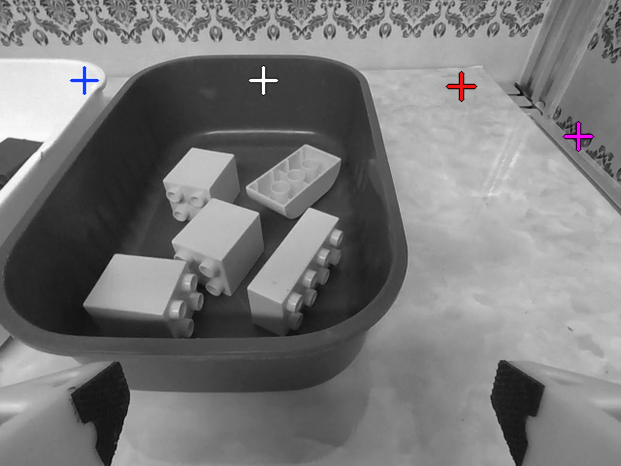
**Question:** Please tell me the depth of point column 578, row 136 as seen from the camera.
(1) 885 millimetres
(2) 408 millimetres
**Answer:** 2

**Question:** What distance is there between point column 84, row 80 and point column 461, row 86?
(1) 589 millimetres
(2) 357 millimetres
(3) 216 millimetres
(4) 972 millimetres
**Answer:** 2

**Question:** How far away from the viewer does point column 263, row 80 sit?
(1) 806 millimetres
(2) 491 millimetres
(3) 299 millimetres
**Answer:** 3

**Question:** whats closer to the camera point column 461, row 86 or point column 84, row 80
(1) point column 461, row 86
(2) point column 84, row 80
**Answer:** 2

